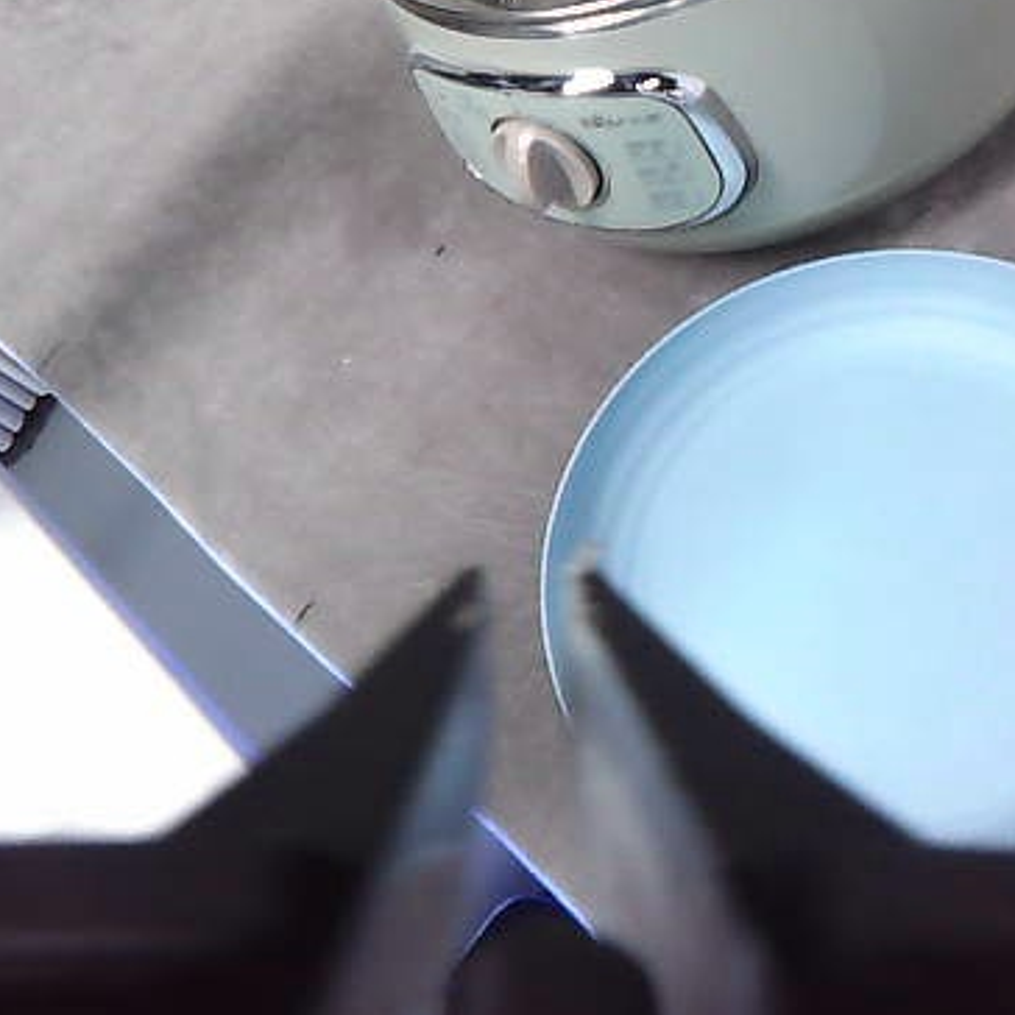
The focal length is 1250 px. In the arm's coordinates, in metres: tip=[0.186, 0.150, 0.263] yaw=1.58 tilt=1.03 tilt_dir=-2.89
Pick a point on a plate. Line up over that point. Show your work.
Plate: pixel (913, 542)
Spot straight below the gripper: (889, 985)
Gap right in the image ≈ 0.028 m
Gap up in the image ≈ 0.117 m
Image right, in the arm's axes = (cos(yaw), sin(yaw)) = (cos(1.58), sin(1.58)) = (-0.009, 1.000)
Image up, in the arm's axes = (-sin(yaw), cos(yaw)) = (-1.000, -0.009)
Move = gap right × image right + gap up × image up = 0.028 × (-0.009, 1.000) + 0.117 × (-1.000, -0.009) = (-0.117, 0.027) m
Target = tip + move = (0.186, 0.150) + (-0.117, 0.027) = (0.069, 0.177) m
Length of the move = √((-0.117)² + 0.027²) = 0.120 m
Already lined up (within 0.02 m)? 0.120 ≥ 0.02, so no
